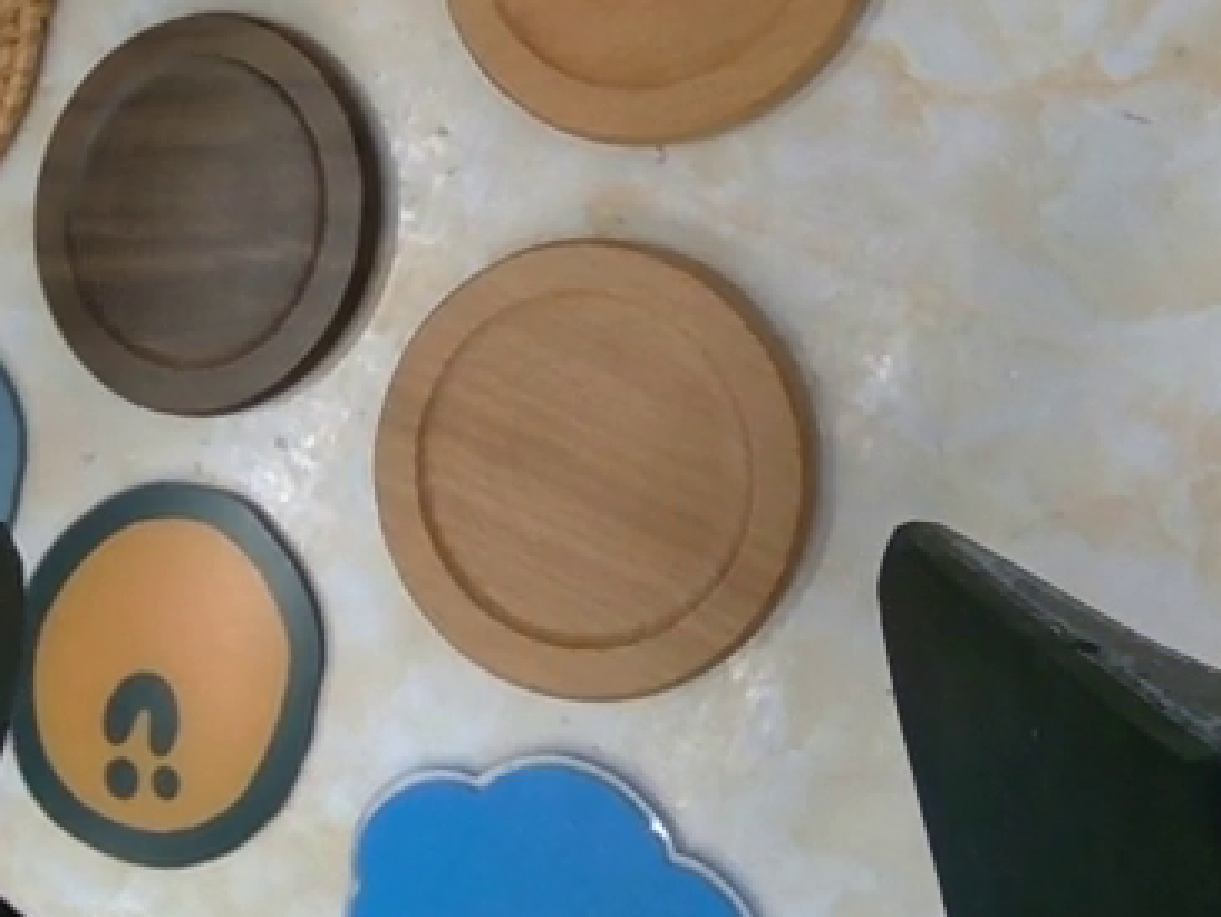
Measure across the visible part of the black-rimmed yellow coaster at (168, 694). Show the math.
Physical size: about 8.7 cm
Edges: (149, 865), (191, 486)
Size in the image = sqrt((191 - 149)^2 + (865 - 486)^2) = 381 px
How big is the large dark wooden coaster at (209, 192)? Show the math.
Physical size: about 8.8 cm
Edges: (207, 18), (207, 413)
Size in the image = 413 - 18 = 395 px
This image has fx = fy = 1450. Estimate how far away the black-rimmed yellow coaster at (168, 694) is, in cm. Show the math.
Distance = focal length * physical size / size in the image = 1450 * 8.7 / 381 = 33.1 cm
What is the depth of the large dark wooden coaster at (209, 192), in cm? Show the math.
Distance = focal length * physical size / size in the image = 1450 * 8.8 / 395 = 32.3 cm
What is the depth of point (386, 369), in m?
0.31
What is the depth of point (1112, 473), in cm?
25.1
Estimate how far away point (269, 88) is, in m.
0.32
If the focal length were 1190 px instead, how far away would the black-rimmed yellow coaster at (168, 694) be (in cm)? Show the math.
Distance = focal length * physical size / size in the image = 1190 * 8.7 / 381 = 27.2 cm
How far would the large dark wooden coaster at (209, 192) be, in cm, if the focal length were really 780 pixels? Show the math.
Distance = focal length * physical size / size in the image = 780 * 8.8 / 395 = 17.4 cm
